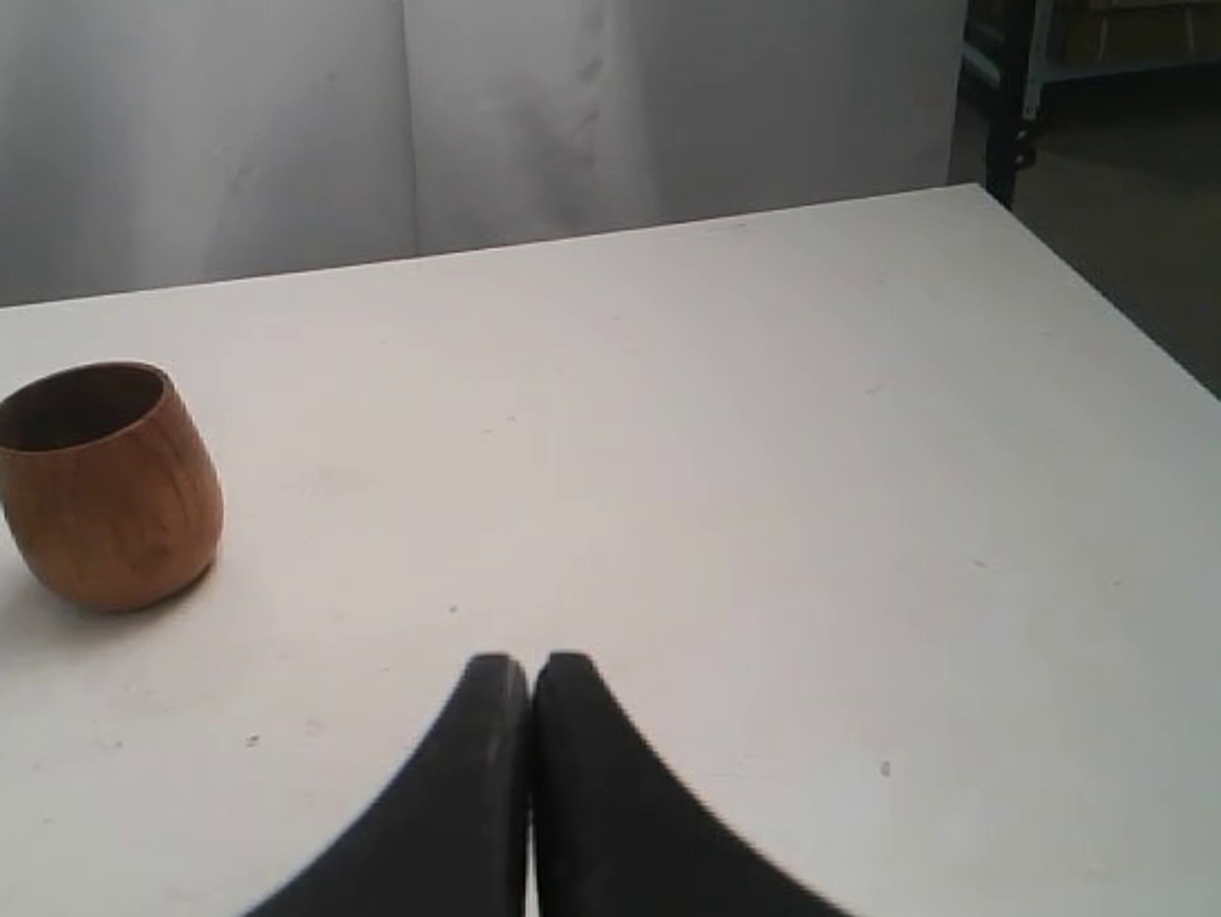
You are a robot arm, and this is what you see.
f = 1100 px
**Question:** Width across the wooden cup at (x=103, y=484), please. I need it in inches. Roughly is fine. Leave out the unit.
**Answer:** 3

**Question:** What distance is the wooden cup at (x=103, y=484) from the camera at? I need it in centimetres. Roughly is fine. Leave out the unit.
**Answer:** 39

